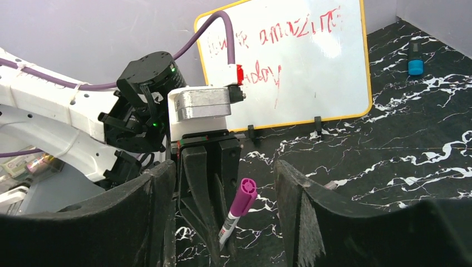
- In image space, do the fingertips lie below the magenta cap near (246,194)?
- No.
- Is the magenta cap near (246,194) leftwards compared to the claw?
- No.
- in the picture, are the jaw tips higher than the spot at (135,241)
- Yes.
